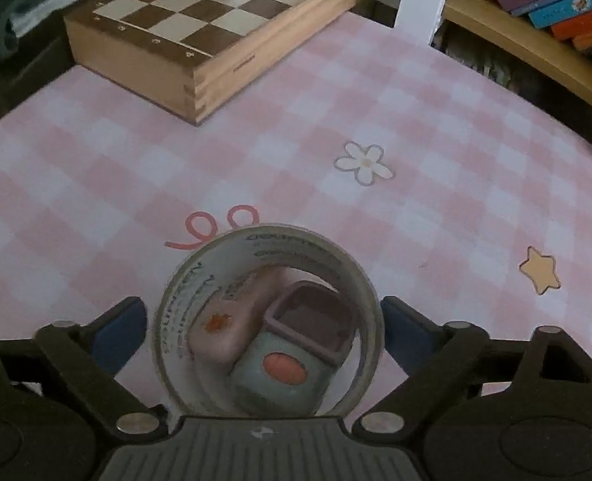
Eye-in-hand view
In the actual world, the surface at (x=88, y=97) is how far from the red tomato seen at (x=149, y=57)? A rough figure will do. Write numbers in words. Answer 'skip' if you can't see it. skip
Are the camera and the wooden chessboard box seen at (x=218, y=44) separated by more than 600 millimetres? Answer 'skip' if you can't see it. Nope.
